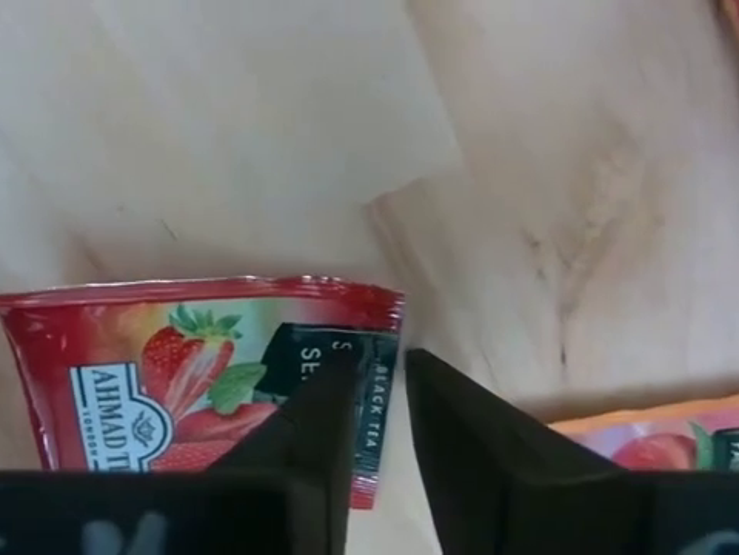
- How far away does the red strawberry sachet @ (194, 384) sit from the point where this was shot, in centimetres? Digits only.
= 8
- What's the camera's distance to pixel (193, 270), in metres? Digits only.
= 0.08
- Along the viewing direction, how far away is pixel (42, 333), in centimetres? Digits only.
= 8
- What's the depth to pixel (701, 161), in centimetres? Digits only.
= 8
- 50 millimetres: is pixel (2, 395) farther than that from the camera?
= Yes.
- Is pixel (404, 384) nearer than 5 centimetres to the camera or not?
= No.
